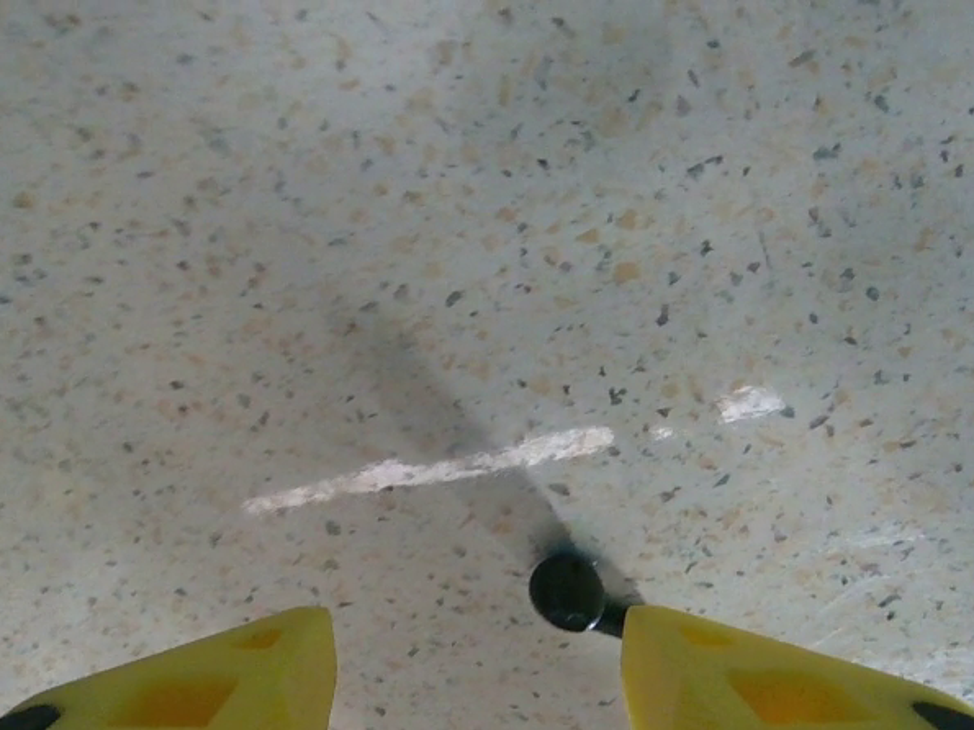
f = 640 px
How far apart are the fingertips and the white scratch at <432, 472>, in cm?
4.3 centimetres
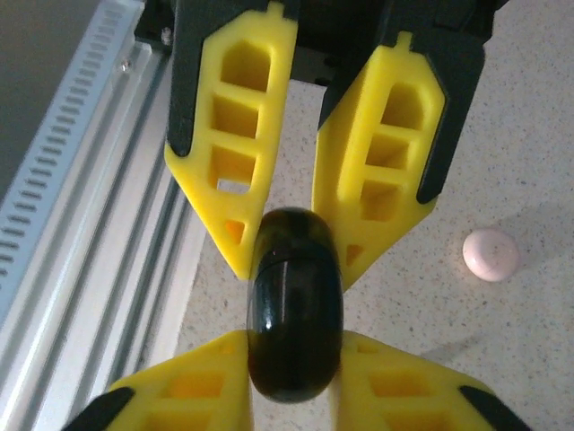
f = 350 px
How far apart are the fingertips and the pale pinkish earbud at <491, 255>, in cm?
27.3 centimetres
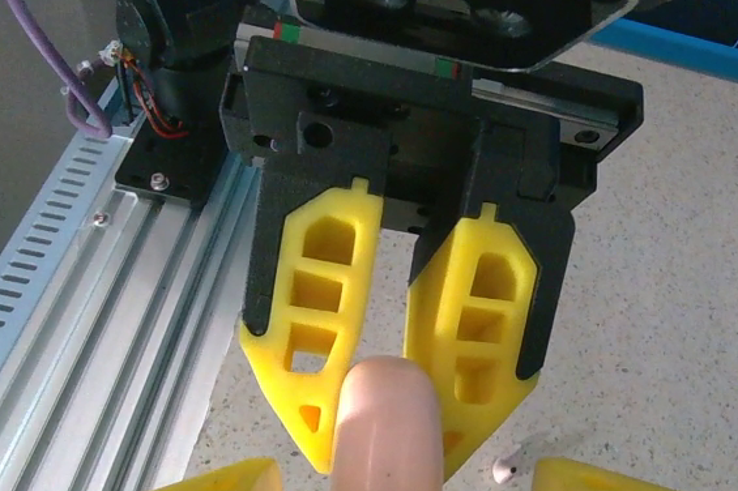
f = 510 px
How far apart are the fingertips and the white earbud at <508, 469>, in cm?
27.4 centimetres
